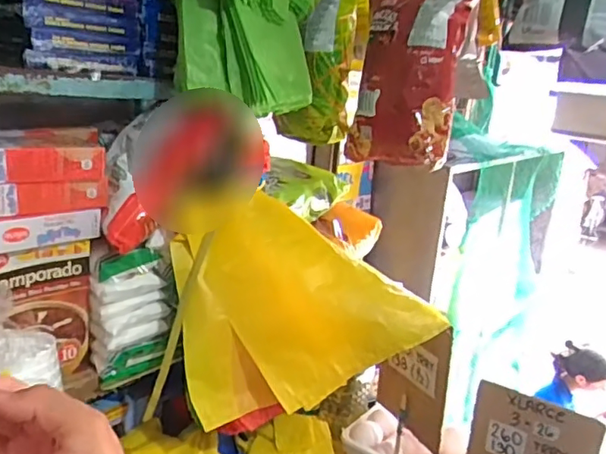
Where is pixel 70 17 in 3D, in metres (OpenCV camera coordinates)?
(-0.265, -0.239, 0.634)

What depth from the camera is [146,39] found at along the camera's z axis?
27.95 inches

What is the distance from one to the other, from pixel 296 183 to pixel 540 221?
181.0cm

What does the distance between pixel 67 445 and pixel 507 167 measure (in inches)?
76.74

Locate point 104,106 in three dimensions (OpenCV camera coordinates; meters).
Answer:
(-0.317, -0.193, 0.890)

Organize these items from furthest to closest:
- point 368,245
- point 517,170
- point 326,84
point 517,170, point 368,245, point 326,84

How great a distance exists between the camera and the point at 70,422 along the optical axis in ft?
0.963

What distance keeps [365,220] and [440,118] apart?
1.162 ft

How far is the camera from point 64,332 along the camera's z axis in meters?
0.717

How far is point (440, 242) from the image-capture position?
1616 millimetres

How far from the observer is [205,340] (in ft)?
2.396

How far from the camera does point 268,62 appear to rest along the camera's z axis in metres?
0.690

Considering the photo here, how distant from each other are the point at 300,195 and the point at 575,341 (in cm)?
178.7

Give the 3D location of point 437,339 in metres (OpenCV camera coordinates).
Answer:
(0.176, 0.149, 0.738)

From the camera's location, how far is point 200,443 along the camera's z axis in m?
0.834

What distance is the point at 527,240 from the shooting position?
2.495m

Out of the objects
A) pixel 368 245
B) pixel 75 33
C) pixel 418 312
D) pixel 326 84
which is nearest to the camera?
pixel 75 33

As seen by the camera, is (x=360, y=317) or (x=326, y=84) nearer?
(x=360, y=317)

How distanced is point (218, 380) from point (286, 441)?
19.0 cm

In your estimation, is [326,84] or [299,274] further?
[326,84]

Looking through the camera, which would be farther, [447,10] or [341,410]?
[341,410]

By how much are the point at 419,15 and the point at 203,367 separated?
550 millimetres

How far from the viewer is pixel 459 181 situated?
6.265ft
